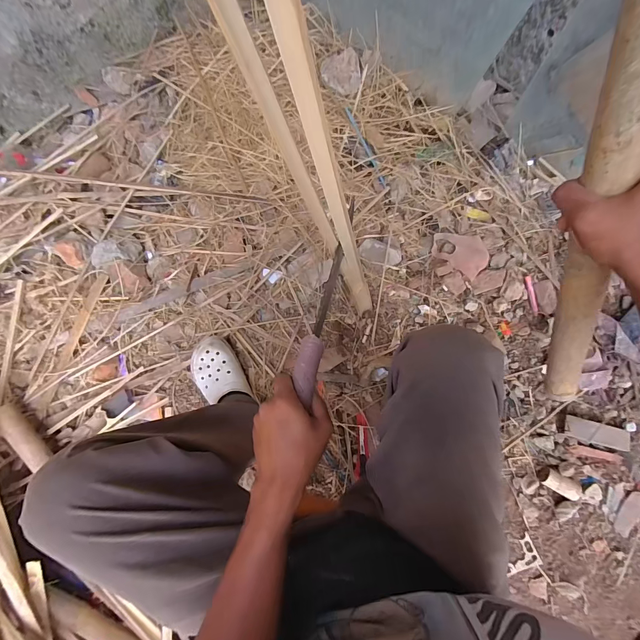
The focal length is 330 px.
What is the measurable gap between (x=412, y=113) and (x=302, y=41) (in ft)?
2.563

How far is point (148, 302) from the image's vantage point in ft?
2.581

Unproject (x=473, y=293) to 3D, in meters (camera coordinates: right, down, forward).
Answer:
(0.380, -0.066, 0.822)

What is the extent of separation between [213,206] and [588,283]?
0.773 metres

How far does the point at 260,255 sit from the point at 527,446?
2.507ft

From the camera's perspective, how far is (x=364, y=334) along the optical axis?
82.2 centimetres

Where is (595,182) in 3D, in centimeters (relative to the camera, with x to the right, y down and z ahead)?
(21.2, -10.6, 25.5)

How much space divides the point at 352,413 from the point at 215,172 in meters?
0.690

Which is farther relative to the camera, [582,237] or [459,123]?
[459,123]

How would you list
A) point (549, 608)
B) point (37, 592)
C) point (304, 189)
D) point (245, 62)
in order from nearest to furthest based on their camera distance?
point (245, 62) → point (304, 189) → point (37, 592) → point (549, 608)

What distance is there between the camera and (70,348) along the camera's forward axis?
2.471 feet

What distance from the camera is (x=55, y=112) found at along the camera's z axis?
0.872 metres

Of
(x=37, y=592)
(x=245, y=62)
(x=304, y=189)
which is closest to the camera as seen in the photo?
(x=245, y=62)

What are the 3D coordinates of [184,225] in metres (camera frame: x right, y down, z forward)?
(-0.339, -0.235, 0.828)

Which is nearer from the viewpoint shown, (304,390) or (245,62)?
(245,62)

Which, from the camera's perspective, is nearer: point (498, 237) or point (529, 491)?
point (529, 491)

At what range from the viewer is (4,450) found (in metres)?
0.708

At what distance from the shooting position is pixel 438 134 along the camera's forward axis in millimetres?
872

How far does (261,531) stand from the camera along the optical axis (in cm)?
31.9

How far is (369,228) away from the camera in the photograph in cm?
85.0

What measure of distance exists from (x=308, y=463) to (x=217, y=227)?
659 mm

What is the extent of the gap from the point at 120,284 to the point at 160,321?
0.128 metres

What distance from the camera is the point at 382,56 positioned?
863mm
